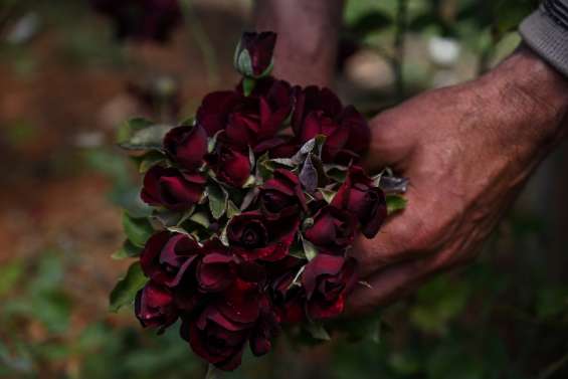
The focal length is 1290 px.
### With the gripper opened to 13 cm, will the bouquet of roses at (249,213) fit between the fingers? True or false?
false

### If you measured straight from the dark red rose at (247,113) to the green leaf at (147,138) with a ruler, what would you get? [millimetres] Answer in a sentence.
As the crow flies, the dark red rose at (247,113) to the green leaf at (147,138) is 85 mm.

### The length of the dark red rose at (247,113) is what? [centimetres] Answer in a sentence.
Lengthwise, the dark red rose at (247,113) comes in at around 7.2 cm.

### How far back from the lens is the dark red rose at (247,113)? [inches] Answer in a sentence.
Measured from the camera, the dark red rose at (247,113) is 37.7 in away.

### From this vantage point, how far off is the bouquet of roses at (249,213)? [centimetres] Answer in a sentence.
The depth of the bouquet of roses at (249,213) is 90.7 cm.

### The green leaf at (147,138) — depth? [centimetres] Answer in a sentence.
Measured from the camera, the green leaf at (147,138) is 98.8 cm away.

